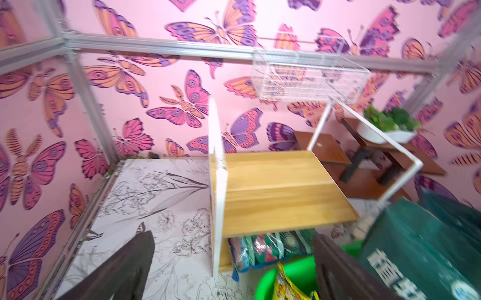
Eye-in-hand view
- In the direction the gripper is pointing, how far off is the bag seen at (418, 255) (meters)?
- 0.064 meters
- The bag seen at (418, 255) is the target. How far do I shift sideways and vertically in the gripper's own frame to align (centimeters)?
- right 22.5 centimeters, down 11.4 centimeters
